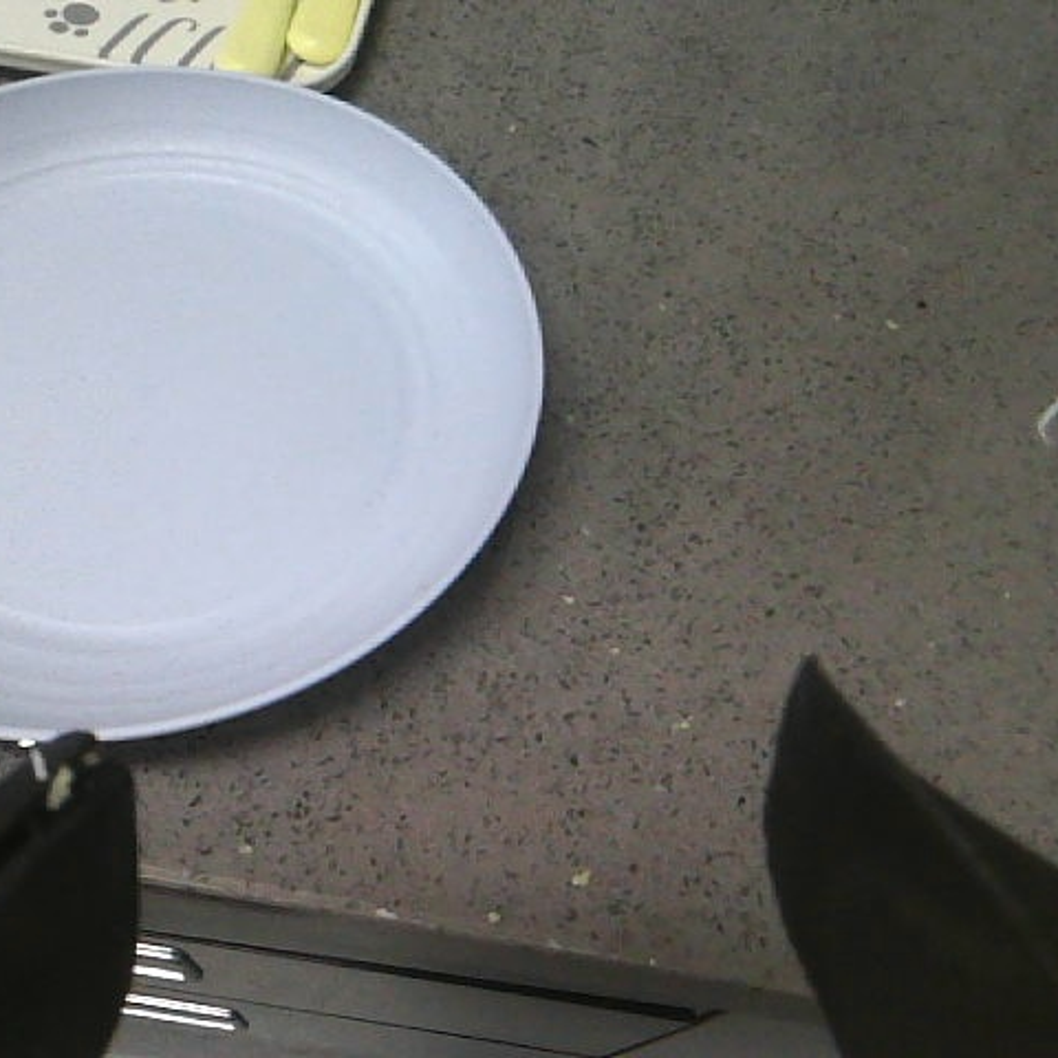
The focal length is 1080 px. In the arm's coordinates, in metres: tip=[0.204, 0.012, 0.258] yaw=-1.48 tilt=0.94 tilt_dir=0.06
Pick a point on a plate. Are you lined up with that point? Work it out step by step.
Plate: at (133, 375)
Where the gripper would land if lowered vertically: (428, 1019)
Gap right in the image ~ -0.085 m
Gap up in the image ~ 0.173 m
Image right, in the arm's axes = (cos(yaw), sin(yaw)) = (cos(-1.48), sin(-1.48)) = (0.091, -0.996)
Image up, in the arm's axes = (-sin(yaw), cos(yaw)) = (0.996, 0.091)
Move = gap right * image right + gap up * image up = -0.085 * (0.091, -0.996) + 0.173 * (0.996, 0.091) = (0.165, 0.100) m
Target = tip + move = (0.204, 0.012) + (0.165, 0.100) = (0.369, 0.112) m
Distance to move = sqrt(0.165**2 + 0.100**2) = 0.193 m
Lined up (within 0.02 m)? 0.193 >= 0.02, so no
